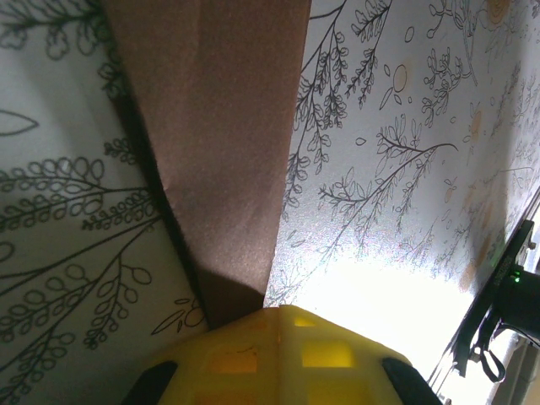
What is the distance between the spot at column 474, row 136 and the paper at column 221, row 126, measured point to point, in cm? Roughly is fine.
17 centimetres.
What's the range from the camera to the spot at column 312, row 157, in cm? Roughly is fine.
9 centimetres.
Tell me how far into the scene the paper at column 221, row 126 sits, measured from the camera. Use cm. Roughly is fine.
6 centimetres.
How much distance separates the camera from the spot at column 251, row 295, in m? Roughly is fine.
0.08 metres.
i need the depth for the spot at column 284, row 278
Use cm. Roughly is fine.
9 centimetres.
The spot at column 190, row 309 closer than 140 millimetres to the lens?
Yep.
